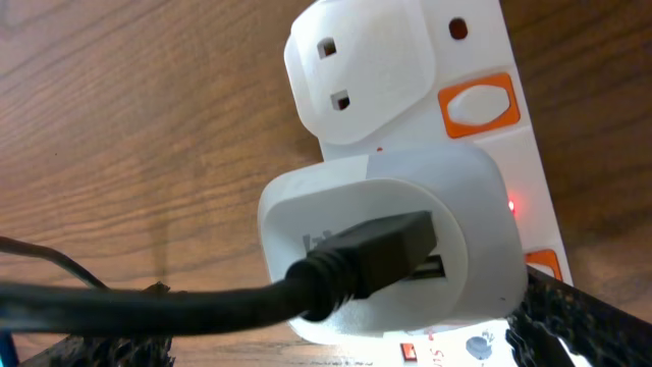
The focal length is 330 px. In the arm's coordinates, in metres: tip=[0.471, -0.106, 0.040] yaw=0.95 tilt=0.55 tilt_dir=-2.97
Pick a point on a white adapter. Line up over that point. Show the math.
White adapter: at (440, 179)
Going straight down, the gripper lands at: (322, 303)
Error right in the picture ≈ 0.031 m
Error up in the picture ≈ 0.037 m
Picture right, in the arm's axes = (cos(yaw), sin(yaw)) = (cos(0.95), sin(0.95)) = (0.582, 0.813)
Picture up, in the arm's axes = (-sin(yaw), cos(yaw)) = (-0.813, 0.582)
Move = error right · picture right + error up · picture up = 0.031 · (0.582, 0.813) + 0.037 · (-0.813, 0.582) = (-0.012, 0.047) m
Goal = tip + move = (0.471, -0.106) + (-0.012, 0.047) = (0.459, -0.059) m
Length of the move = √((-0.012)² + 0.047²) = 0.049 m
Already lined up (within 0.02 m)? 0.049 ≥ 0.02, so no
